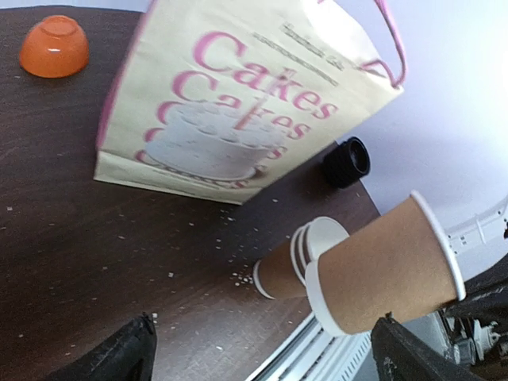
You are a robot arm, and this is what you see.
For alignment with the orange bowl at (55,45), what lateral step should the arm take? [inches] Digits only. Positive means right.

-11.3

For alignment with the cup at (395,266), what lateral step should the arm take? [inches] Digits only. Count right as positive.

+2.8

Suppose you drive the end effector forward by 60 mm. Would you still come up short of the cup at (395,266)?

no

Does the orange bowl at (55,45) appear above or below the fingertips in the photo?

above

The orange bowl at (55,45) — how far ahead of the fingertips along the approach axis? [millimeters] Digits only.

247

